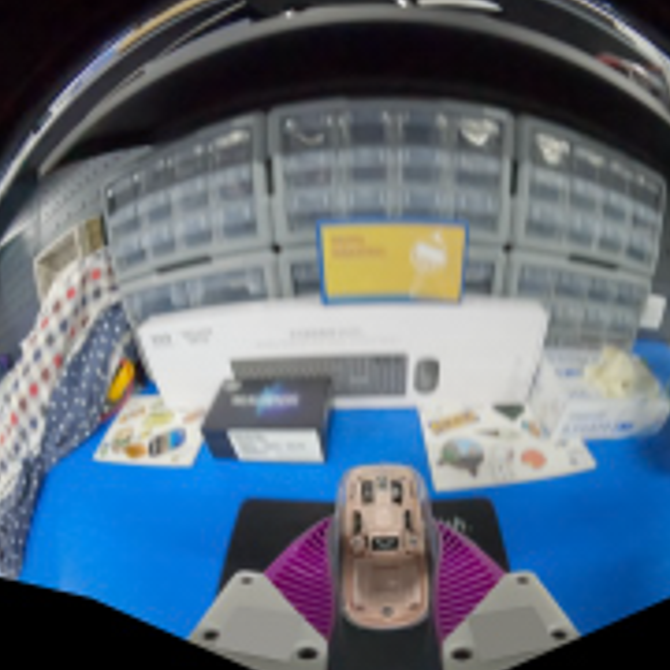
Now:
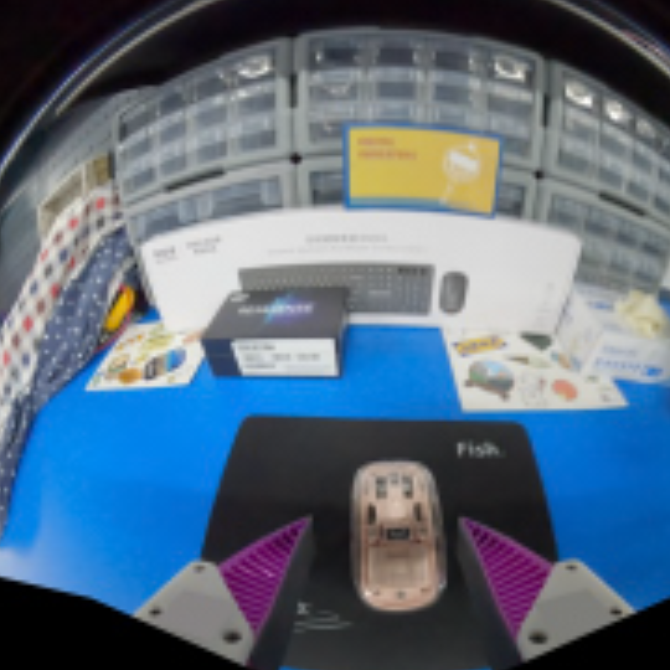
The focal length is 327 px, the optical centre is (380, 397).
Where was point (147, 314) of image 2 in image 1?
[147, 387]
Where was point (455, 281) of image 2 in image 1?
[428, 365]
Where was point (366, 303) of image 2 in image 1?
[347, 388]
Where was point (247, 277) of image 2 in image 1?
[238, 367]
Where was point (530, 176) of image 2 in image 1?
[499, 251]
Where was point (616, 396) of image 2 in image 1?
[584, 458]
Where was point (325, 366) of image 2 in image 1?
[311, 453]
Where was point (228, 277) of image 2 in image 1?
[221, 366]
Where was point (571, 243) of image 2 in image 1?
[538, 318]
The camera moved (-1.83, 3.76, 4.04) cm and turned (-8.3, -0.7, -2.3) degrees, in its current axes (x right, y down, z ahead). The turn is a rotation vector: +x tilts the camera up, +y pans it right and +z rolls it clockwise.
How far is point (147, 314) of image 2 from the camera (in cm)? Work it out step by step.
Match in image 1: (147, 387)
Lens distortion: too large to triangulate
Depth by eye ~ 43.9 cm
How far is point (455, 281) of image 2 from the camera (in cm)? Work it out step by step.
Match in image 1: (428, 365)
Lens distortion: too large to triangulate
Depth by eye ~ 34.3 cm
